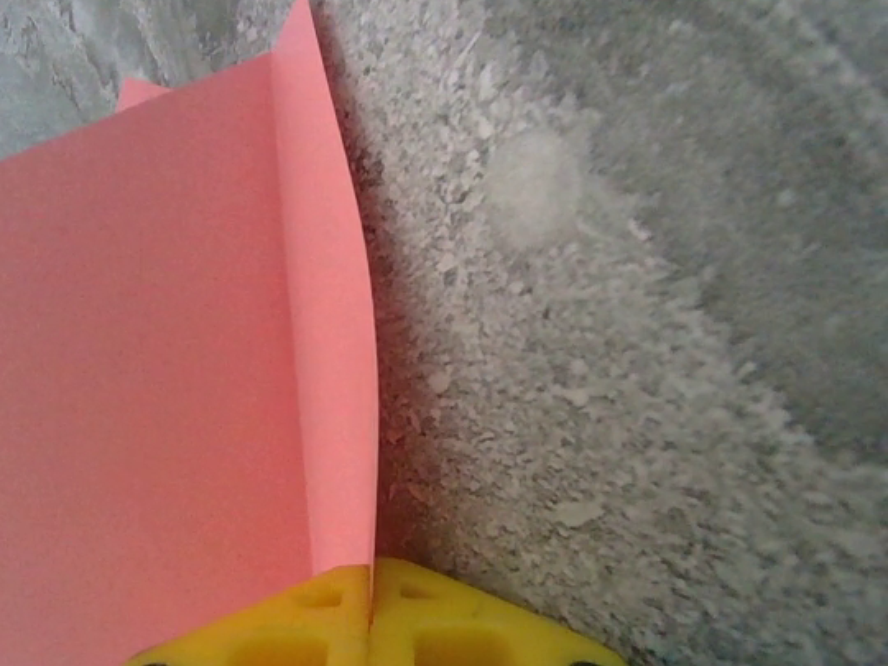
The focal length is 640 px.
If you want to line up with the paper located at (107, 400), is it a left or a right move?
Left
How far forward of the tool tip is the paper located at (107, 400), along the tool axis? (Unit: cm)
1.7cm
